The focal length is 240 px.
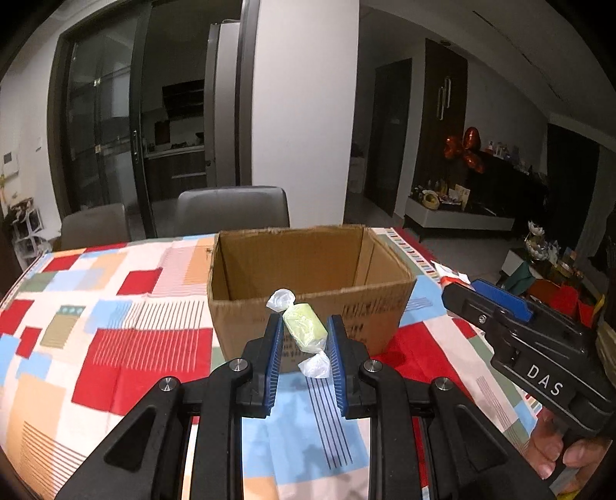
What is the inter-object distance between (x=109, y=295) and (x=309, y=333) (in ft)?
1.737

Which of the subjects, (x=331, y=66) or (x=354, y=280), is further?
(x=331, y=66)

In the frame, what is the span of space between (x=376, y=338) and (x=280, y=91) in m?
1.304

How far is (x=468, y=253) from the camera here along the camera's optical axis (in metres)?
2.185

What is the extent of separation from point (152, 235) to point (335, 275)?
1539 millimetres

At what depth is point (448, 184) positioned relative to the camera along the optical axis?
2312mm

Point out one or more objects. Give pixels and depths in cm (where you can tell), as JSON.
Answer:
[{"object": "table", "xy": [116, 346], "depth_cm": 29.3}, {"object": "open cardboard box", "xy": [346, 317]}]

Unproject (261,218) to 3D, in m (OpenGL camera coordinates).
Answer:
(-0.132, 0.132, -0.713)

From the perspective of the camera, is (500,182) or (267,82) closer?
(267,82)

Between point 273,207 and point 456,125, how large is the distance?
8.484 ft

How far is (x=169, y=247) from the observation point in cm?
57.7

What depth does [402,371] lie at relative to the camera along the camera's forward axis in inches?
12.07

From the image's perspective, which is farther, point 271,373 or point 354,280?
point 354,280

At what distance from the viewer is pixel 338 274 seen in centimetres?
40.8

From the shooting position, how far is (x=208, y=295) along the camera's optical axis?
21.3 cm

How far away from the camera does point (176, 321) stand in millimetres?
366

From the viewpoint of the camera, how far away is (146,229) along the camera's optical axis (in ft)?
4.544

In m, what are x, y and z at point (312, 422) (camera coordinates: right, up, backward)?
(0.010, -0.199, -0.244)
